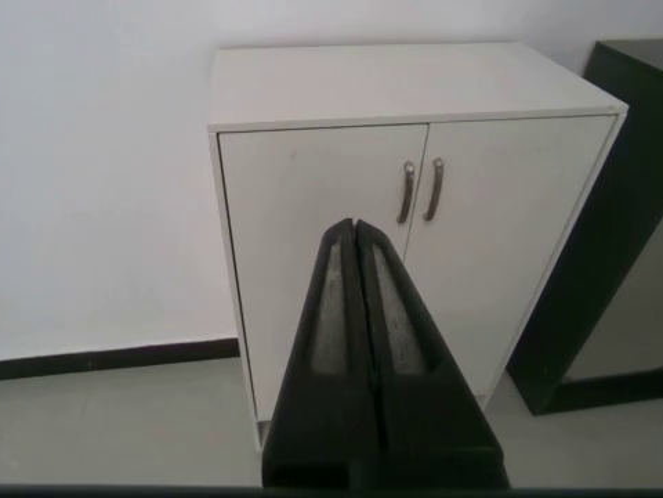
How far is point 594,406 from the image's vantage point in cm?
117.7

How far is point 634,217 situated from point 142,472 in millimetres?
1098

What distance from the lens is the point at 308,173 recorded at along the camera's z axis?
0.550m

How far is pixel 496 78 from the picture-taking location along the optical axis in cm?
63.6

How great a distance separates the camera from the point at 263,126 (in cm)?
49.9

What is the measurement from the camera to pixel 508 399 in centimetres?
116.3

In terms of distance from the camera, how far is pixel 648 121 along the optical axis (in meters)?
0.729

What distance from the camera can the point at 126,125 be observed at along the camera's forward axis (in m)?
0.770

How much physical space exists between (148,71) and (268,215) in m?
0.358

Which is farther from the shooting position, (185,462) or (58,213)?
(185,462)

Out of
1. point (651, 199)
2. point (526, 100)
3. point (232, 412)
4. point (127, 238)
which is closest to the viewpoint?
point (526, 100)

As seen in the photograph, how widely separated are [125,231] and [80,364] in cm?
44.7

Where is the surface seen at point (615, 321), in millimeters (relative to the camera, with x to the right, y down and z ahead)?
(557, 143, 898)

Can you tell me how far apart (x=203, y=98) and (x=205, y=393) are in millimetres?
722

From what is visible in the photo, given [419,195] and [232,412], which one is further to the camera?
[232,412]

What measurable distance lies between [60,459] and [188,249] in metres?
0.566

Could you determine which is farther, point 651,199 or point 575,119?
point 651,199

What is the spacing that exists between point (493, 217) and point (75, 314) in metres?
0.925

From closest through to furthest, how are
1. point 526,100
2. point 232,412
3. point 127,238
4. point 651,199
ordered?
point 526,100, point 651,199, point 127,238, point 232,412

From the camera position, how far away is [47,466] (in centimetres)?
97.8

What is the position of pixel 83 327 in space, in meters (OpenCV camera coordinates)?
(-0.592, 0.186, 1.052)

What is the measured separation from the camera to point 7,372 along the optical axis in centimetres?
109.5

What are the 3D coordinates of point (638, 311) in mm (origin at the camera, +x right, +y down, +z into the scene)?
(602, 123, 898)
